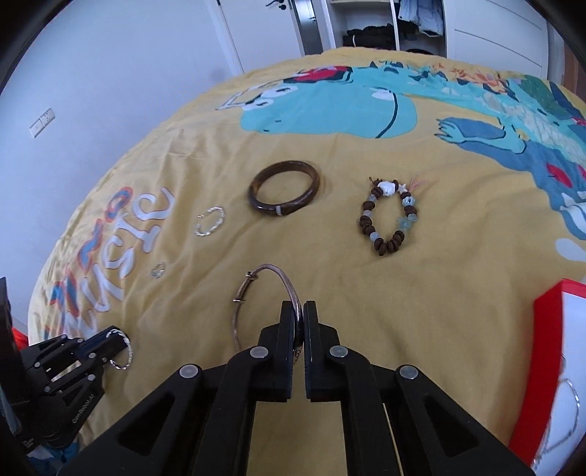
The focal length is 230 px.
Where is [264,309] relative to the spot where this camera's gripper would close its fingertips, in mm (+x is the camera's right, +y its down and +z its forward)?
(-26, 7, 32)

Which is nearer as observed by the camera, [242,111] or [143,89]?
[242,111]

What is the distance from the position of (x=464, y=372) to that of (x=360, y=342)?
0.252ft

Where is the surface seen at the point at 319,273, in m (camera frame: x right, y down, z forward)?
(0.016, 0.017, 0.168)

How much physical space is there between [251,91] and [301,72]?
0.175 metres

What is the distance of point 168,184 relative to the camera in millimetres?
291

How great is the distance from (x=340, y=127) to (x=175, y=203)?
24.3cm

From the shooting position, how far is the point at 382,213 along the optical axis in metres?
0.184

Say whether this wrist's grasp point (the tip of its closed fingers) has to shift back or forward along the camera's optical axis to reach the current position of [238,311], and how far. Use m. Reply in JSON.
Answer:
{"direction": "forward", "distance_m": 0.036}

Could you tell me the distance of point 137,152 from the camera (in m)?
0.493

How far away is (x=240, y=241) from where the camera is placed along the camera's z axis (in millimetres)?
202

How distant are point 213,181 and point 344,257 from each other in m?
0.200

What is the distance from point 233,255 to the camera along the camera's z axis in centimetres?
19.6

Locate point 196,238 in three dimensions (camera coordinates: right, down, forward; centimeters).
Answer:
(-10.6, -1.2, 22.0)

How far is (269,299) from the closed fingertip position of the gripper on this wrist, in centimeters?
4.2

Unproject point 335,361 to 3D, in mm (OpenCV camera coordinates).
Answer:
(13, 40, 74)

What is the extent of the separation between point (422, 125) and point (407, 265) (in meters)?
0.229

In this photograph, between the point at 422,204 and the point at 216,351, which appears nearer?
the point at 216,351

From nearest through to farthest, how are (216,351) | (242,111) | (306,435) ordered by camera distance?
(306,435)
(216,351)
(242,111)

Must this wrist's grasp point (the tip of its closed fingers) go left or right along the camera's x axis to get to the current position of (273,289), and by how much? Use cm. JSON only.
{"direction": "left", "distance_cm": 2.0}

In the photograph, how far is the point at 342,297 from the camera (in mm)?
153

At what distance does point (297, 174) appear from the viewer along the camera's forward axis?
23.2cm

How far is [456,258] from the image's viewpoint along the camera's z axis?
0.474 ft

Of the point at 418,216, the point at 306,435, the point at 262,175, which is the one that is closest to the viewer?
the point at 306,435

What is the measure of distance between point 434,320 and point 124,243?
1.146 feet

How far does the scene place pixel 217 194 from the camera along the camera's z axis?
0.826ft
